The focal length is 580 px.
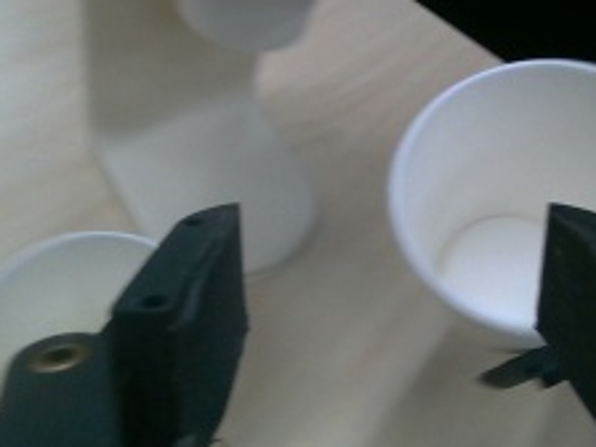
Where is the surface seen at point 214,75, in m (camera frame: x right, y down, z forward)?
(-0.049, -0.087, 0.340)

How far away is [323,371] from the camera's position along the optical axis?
28.5 cm

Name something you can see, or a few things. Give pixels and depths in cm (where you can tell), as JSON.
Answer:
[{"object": "held cup", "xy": [552, 176]}, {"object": "standing cup", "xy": [33, 296], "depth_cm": 28.5}]

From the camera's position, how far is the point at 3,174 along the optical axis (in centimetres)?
32.6

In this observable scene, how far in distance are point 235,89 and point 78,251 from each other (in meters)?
0.134

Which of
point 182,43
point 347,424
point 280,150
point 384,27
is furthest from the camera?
point 384,27

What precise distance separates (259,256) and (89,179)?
10.9 cm

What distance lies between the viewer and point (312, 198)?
34.7 centimetres

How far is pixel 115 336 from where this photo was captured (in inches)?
2.79

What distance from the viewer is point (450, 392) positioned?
288 millimetres

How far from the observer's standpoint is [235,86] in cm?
35.6

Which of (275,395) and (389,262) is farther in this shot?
(389,262)

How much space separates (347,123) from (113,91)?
6.39 inches

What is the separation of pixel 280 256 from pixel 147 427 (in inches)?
9.56

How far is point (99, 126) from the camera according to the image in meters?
0.321

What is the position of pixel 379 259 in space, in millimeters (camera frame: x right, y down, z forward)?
(48, 21, 334)

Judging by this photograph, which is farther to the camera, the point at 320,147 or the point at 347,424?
the point at 320,147

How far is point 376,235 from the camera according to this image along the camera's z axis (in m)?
0.345
